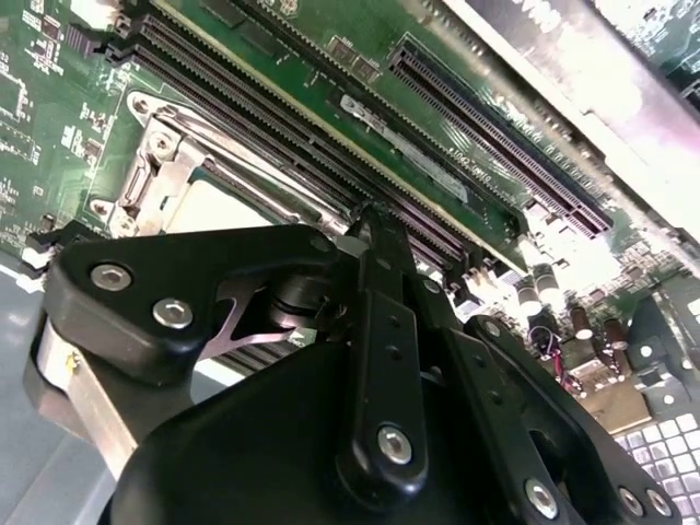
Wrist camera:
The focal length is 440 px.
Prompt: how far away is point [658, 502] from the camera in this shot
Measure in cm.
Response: 8.2 cm

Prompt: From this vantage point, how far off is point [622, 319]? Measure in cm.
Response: 17.9 cm

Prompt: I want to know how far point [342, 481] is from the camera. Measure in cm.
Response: 6.3 cm

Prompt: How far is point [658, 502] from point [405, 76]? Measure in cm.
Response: 11.4 cm

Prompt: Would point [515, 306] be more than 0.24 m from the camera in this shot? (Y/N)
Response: N

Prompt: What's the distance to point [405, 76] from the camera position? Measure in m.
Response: 0.121 m

